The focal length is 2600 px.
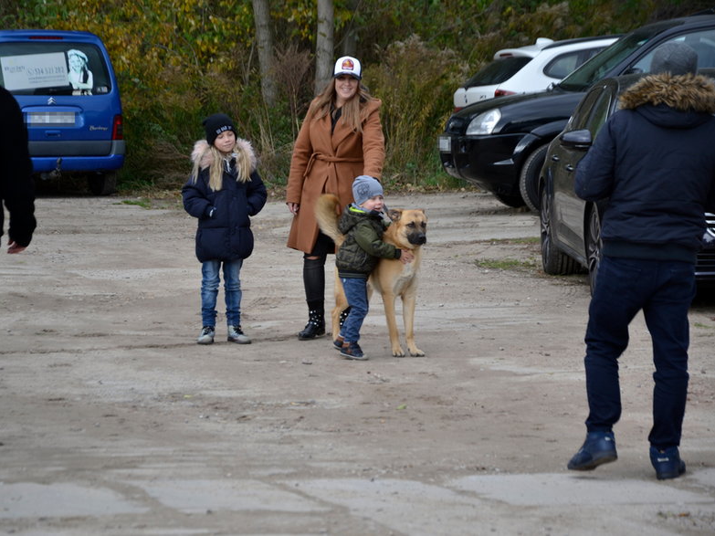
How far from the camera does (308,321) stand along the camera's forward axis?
17.9 m

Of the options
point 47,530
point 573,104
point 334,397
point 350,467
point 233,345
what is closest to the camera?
point 47,530

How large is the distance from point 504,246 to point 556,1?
31.2 m

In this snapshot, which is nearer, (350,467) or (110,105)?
(350,467)

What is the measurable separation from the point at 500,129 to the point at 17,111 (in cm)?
1813

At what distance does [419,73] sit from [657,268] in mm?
31215

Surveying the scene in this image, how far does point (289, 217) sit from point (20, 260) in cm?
862

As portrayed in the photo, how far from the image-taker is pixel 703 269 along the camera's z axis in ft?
57.5

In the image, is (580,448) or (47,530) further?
(580,448)

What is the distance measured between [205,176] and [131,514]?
7497 millimetres

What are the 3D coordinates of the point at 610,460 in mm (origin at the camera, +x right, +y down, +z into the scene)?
(994, 757, 10233)

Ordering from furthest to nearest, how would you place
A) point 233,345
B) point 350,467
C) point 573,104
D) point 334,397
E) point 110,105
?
point 110,105
point 573,104
point 233,345
point 334,397
point 350,467

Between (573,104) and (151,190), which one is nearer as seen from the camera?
(573,104)

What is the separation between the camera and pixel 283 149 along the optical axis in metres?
41.5

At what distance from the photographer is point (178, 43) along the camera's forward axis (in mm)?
49356

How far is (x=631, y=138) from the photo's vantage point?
399 inches

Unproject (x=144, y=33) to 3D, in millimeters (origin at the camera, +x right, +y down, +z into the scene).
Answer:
(-3965, -4373, 48477)

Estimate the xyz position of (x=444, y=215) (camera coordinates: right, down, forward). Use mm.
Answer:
(1077, -646, 32319)

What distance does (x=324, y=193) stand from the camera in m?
16.5

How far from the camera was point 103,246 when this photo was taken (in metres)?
26.8

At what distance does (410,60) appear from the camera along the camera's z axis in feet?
136

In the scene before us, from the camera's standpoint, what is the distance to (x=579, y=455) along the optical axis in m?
10.3

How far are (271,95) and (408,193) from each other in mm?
6880
